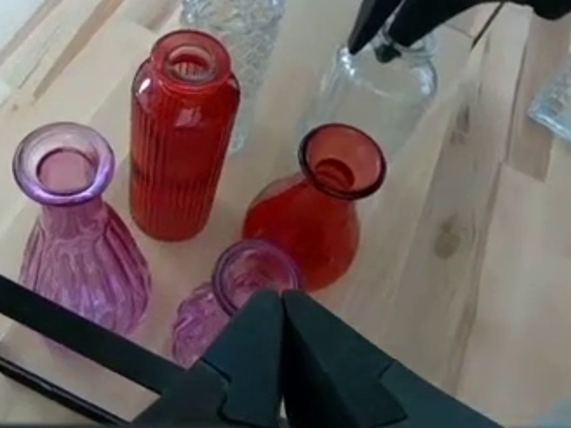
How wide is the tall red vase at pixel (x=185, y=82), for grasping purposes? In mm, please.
47 mm

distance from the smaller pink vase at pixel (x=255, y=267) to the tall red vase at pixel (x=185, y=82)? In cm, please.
8.5 cm

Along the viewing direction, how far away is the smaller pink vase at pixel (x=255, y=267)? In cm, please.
22.5 cm

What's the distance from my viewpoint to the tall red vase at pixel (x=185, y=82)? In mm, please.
242 mm

